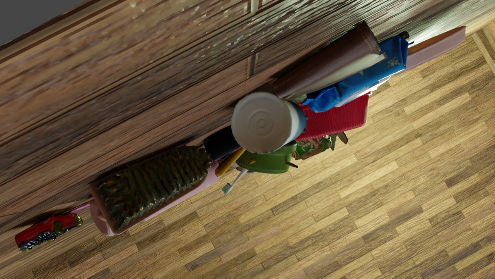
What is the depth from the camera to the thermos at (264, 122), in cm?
46.0
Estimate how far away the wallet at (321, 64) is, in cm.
36.9
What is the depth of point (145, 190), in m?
0.394
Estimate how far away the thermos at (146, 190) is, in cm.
53.3
